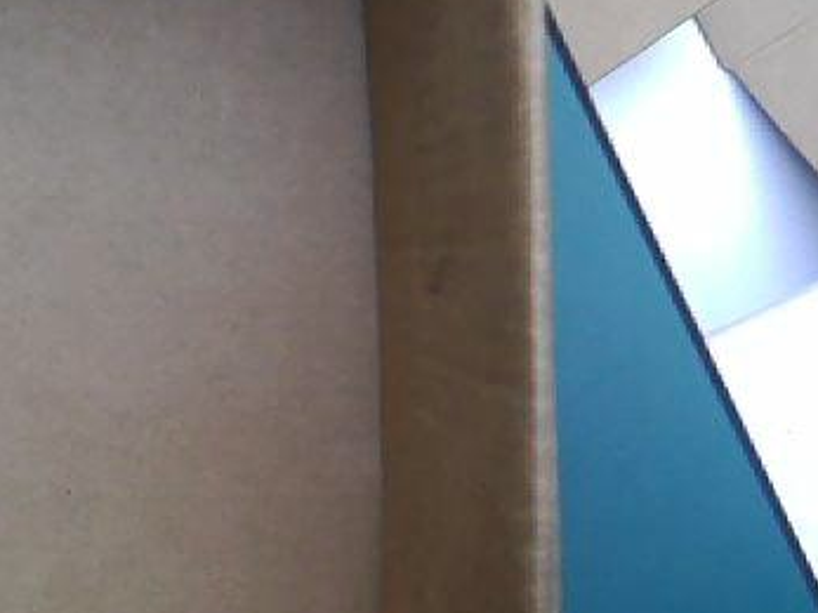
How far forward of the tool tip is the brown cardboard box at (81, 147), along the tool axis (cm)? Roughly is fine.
Approx. 13 cm.
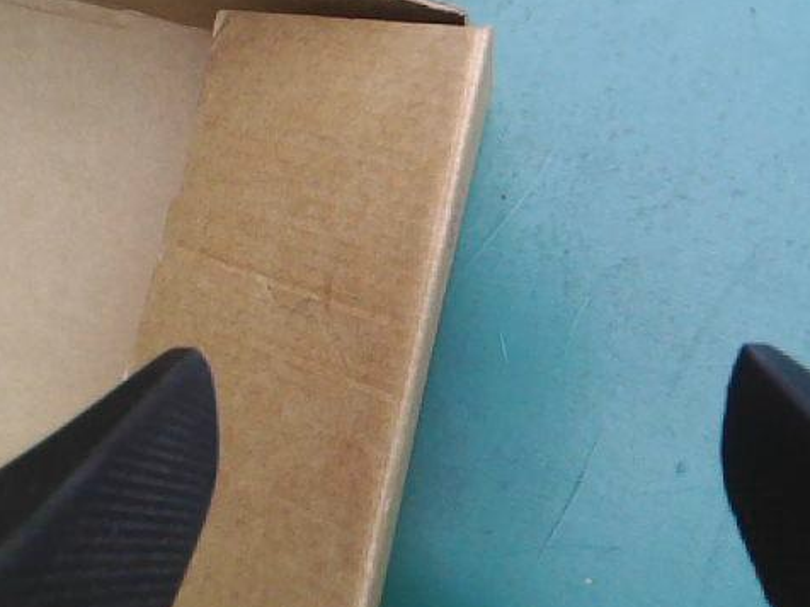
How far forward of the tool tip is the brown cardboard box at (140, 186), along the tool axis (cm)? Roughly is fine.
Approx. 19 cm.
